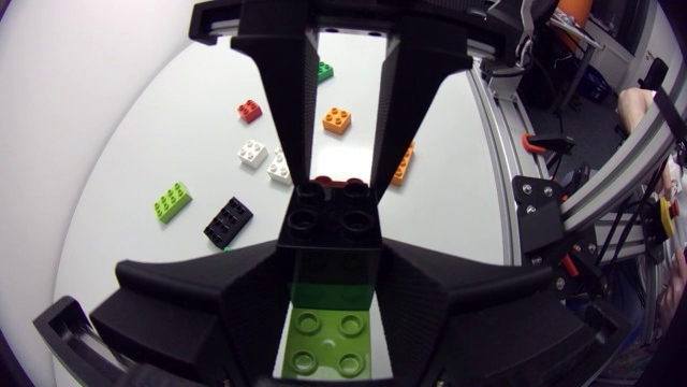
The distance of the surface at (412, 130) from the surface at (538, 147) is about 305 millimetres.
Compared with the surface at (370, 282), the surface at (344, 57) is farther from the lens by 391 millimetres.
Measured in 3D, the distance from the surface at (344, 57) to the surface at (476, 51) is 425 millimetres.
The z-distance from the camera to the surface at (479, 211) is 269 millimetres.
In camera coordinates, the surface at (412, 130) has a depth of 93 millimetres.
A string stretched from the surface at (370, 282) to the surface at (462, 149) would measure 306 millimetres.
